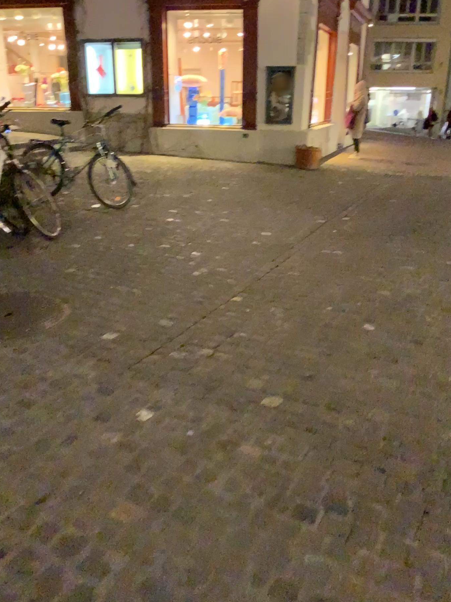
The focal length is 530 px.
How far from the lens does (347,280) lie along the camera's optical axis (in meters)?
4.05

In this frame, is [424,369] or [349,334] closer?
[424,369]

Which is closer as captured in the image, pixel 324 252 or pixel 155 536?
pixel 155 536

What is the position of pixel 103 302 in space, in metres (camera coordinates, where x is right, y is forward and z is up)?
(-0.84, 3.62, -0.01)

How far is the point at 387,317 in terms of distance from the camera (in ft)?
11.1

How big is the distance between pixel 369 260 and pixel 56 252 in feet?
8.96

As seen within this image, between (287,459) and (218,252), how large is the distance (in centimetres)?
295

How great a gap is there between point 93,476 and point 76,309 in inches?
68.1

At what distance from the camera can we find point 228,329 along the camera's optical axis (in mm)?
3222

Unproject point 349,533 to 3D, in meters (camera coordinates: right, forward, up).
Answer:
(0.39, 1.68, -0.73)

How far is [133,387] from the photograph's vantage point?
2557 millimetres

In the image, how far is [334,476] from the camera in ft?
6.37

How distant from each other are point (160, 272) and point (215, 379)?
179cm

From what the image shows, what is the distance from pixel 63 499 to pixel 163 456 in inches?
15.6

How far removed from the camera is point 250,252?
478 centimetres

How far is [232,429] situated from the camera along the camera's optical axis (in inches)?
87.7

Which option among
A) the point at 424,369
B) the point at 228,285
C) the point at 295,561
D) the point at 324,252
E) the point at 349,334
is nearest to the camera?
the point at 295,561

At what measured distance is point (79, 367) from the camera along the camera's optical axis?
2.73m

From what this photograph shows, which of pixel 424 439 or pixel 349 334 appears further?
pixel 349 334

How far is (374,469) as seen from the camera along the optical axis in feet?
6.56

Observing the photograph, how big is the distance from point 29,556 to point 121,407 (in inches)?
33.8

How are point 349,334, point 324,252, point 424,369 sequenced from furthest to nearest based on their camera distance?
point 324,252, point 349,334, point 424,369

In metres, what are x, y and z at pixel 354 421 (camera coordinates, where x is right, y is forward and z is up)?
(0.56, 2.28, -0.52)
